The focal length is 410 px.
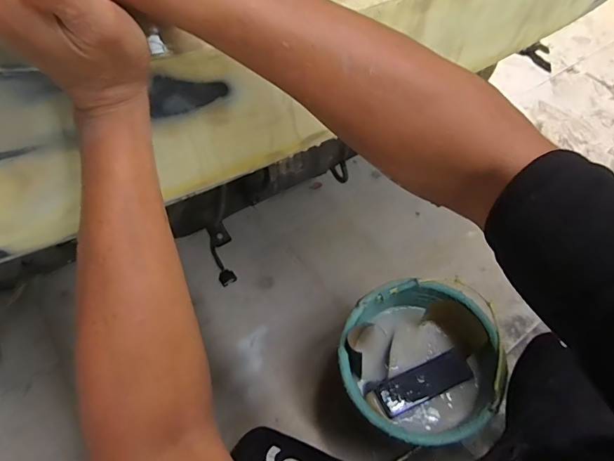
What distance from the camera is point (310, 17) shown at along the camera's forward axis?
0.753ft

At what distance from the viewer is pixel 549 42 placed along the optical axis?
1748mm

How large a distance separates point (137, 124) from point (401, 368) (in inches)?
27.37

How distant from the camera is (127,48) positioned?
0.733ft

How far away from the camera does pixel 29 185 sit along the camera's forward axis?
12.50 inches

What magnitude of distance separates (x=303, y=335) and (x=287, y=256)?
227 mm

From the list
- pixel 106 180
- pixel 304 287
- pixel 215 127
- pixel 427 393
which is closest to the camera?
pixel 106 180

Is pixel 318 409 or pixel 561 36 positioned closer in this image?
pixel 318 409

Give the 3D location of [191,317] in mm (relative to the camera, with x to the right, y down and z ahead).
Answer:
(-79, 60, 285)

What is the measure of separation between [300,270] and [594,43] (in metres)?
1.730

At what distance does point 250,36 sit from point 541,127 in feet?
4.993

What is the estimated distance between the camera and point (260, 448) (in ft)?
1.912

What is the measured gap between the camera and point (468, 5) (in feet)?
1.408

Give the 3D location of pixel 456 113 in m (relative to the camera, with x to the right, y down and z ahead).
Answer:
(0.089, -0.069, 0.246)

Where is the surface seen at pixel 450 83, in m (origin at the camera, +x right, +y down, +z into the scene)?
(0.085, -0.086, 0.245)

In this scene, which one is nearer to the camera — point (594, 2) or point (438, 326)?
point (594, 2)

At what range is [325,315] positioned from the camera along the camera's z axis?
3.431ft

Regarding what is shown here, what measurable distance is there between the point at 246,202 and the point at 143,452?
493 mm

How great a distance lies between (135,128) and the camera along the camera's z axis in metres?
0.255

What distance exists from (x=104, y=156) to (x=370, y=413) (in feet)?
2.009

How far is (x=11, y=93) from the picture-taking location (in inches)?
10.49

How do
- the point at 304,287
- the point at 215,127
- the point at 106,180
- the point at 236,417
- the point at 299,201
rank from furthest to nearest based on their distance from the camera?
the point at 299,201 > the point at 304,287 > the point at 236,417 > the point at 215,127 > the point at 106,180

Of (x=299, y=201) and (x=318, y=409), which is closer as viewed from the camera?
(x=318, y=409)
